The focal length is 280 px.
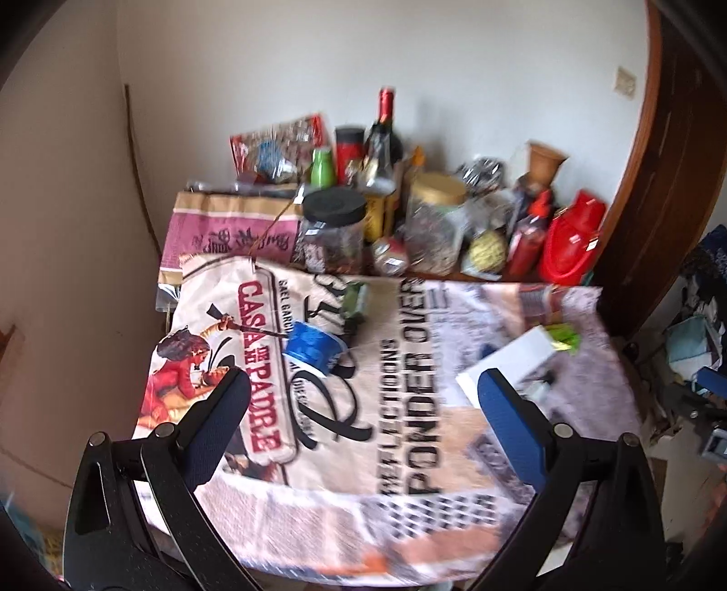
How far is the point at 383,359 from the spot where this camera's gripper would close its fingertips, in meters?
0.238

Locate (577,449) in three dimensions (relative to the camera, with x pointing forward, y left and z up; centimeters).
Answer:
(5.3, -6.2, -4.5)

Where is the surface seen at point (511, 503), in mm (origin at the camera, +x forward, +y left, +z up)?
(215, -168, -239)

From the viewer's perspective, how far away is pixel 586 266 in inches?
14.68

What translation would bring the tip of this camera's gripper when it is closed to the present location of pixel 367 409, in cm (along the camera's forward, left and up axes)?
(18.3, -0.4, -10.4)

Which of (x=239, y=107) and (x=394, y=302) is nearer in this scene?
(x=394, y=302)

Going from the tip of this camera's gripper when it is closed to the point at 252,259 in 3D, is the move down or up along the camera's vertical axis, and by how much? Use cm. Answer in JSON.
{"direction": "up", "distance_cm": 8.3}

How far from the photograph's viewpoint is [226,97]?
1.641ft

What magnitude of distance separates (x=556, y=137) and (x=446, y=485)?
0.808m

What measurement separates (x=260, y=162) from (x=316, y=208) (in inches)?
14.63

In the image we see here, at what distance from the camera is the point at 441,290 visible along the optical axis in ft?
1.481

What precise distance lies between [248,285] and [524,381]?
0.412 m

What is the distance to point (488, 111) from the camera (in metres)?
0.518

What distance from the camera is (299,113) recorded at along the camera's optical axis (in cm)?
55.0

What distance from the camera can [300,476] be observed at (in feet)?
0.831

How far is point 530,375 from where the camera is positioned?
330 millimetres

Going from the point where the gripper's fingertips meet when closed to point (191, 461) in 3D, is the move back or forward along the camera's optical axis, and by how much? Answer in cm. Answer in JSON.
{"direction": "back", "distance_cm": 7.1}

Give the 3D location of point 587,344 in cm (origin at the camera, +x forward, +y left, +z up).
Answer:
(36.2, -38.5, -8.9)

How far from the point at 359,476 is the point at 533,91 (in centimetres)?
83.2

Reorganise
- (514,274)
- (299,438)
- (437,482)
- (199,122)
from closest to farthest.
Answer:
(437,482) < (299,438) < (514,274) < (199,122)

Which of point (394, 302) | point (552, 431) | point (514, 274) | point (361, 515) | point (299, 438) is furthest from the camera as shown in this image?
point (514, 274)

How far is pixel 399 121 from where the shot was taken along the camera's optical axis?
1.839 ft

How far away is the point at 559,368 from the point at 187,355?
1.819ft

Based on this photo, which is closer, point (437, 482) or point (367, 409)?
point (437, 482)

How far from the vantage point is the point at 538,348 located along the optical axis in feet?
1.088

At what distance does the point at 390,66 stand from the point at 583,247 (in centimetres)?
53.4

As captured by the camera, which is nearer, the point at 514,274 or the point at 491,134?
the point at 514,274
